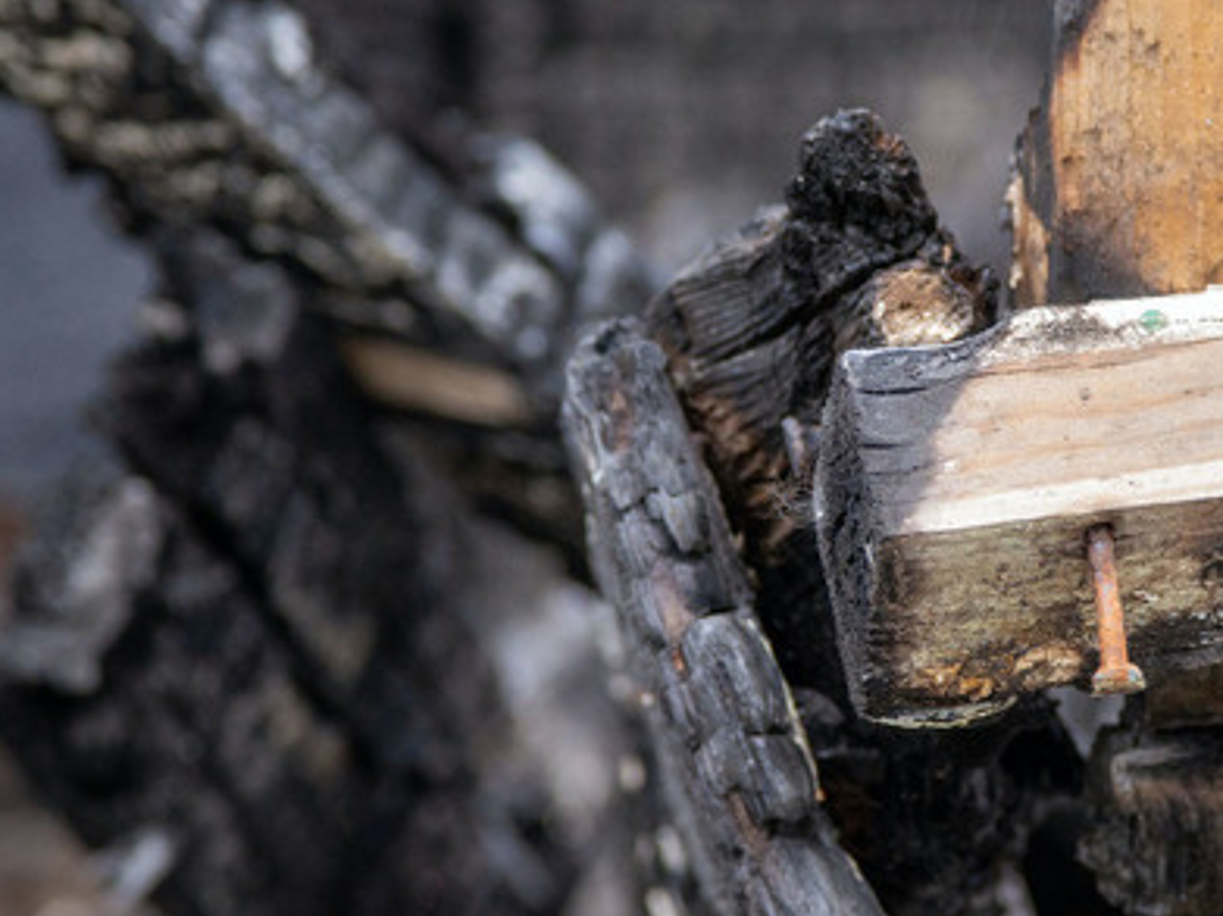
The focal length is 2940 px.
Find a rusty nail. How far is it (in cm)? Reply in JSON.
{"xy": [1111, 617], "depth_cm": 43.0}
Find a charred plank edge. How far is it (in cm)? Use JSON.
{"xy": [724, 723], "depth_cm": 47.5}
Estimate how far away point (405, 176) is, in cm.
68.3
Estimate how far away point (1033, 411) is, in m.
0.440
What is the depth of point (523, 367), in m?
0.680
